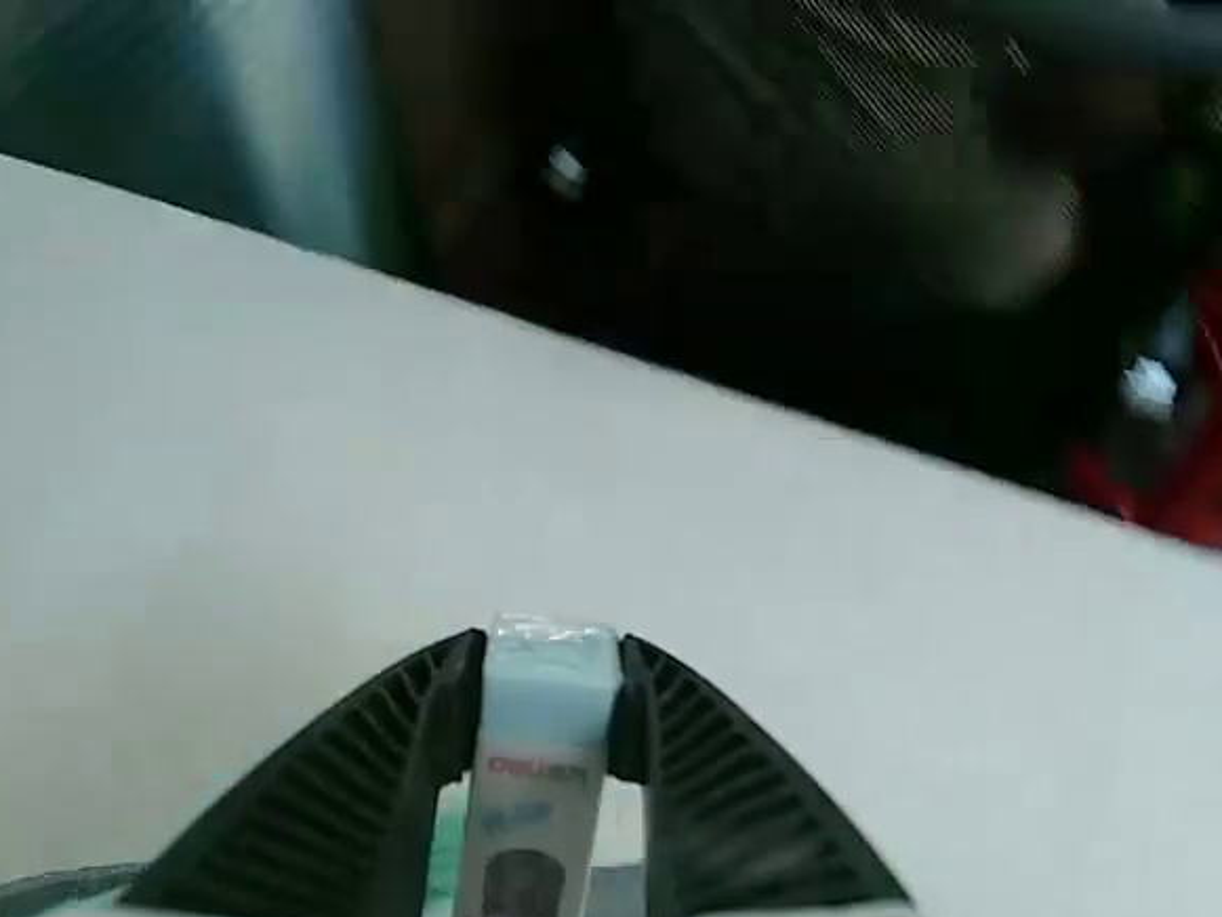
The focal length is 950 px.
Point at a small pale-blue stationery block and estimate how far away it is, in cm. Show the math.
Location: (543, 808)
Opposite edges: (467, 810), (596, 827)
Span in pixels = sqrt((596 - 467)^2 + (827 - 810)^2) = 130 px
Real span: about 1.8 cm
Depth = focal length * real span / span in pixels = 950 * 1.8 / 130 = 13.2 cm
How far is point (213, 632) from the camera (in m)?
0.41
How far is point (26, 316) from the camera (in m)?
0.48
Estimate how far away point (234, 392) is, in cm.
46.6
